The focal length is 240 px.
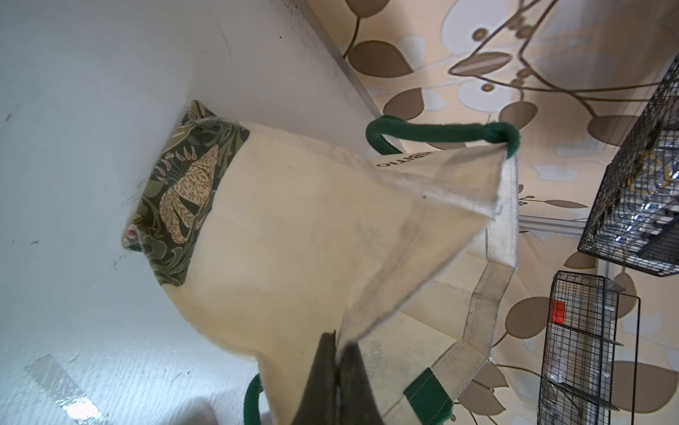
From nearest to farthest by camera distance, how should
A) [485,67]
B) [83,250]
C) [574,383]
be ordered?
[83,250] → [485,67] → [574,383]

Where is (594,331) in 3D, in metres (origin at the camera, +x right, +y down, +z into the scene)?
(0.584, 0.256, 0.540)

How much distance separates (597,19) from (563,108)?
0.429 feet

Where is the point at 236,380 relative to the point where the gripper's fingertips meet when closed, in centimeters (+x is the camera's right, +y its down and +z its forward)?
(-12.1, 13.5, 18.3)

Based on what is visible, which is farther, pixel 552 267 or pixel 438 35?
pixel 552 267

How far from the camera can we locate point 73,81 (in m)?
0.160

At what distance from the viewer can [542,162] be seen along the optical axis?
18.40 inches

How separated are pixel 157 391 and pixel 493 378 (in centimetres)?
81.4

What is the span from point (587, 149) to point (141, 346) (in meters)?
0.654

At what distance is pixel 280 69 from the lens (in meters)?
0.279

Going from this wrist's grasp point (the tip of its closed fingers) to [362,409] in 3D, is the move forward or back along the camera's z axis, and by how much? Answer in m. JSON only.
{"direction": "back", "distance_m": 0.034}

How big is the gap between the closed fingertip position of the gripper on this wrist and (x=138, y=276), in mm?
197

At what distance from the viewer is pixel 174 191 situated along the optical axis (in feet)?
0.670

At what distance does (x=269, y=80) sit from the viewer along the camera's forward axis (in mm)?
270

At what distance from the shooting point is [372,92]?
430 millimetres

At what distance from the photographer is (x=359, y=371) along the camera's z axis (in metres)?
0.073

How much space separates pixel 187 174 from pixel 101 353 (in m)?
0.147

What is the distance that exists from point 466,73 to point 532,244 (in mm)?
611

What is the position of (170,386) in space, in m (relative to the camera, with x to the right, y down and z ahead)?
(-0.160, 0.156, 0.225)

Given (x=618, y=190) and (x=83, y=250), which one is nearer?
(x=83, y=250)

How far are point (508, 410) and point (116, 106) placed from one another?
38.06 inches

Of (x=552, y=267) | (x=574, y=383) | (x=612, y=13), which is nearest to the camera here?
(x=612, y=13)

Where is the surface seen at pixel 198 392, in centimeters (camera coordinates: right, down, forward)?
(-14.6, 17.6, 24.6)

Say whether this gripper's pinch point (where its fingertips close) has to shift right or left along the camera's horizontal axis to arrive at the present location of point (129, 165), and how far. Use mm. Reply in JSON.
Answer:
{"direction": "left", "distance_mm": 165}

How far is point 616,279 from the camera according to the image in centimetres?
57.4

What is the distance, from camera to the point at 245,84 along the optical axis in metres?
0.250

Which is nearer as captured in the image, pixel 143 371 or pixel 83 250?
pixel 83 250
